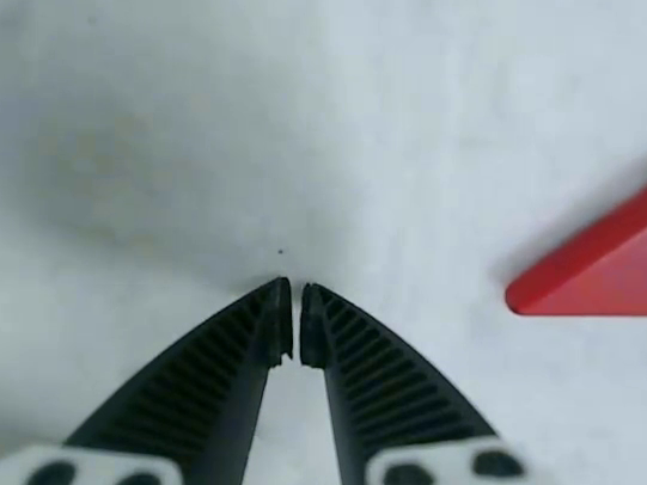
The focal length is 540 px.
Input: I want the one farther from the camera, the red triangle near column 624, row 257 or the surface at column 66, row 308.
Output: The surface at column 66, row 308
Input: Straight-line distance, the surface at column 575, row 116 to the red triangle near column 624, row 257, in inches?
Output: 1.2 in
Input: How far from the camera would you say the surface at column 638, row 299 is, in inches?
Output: 4.3 in
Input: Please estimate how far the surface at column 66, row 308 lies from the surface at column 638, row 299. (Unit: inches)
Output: 5.0 in
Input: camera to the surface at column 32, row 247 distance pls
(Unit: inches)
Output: 4.8 in
